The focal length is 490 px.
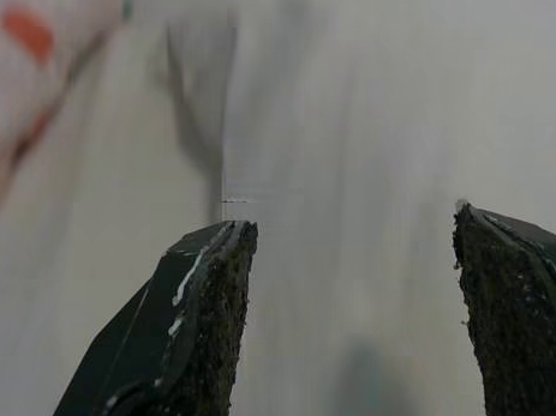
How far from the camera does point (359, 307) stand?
0.492 feet

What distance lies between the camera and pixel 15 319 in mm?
352

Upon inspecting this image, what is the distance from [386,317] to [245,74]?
202 mm

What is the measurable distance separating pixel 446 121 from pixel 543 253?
0.113 meters

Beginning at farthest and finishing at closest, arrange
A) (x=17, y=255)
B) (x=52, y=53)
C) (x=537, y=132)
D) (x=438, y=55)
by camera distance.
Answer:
(x=52, y=53) → (x=17, y=255) → (x=438, y=55) → (x=537, y=132)

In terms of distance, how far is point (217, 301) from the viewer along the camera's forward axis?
8.2 cm

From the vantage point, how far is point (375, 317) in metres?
0.144

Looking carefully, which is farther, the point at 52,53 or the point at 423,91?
the point at 52,53

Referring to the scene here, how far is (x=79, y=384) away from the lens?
0.065m

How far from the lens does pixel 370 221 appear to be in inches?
6.55

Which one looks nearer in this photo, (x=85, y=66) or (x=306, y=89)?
(x=306, y=89)

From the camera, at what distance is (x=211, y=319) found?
0.254 feet

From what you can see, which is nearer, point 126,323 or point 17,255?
point 126,323

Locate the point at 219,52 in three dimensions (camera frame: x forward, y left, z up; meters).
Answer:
(0.359, 0.043, 0.115)

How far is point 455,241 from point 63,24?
1.906 feet

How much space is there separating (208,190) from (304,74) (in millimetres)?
209

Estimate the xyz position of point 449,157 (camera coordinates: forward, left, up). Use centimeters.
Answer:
(16.5, -5.9, 1.7)

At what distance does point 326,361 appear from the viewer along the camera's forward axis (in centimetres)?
14.8

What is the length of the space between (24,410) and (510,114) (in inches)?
12.16

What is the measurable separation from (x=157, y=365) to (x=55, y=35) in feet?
1.895

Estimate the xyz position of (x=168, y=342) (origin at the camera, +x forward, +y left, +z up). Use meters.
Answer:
(0.067, 0.014, -0.018)

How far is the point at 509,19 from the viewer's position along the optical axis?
0.752 feet

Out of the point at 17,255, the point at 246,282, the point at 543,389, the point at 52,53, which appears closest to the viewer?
the point at 543,389
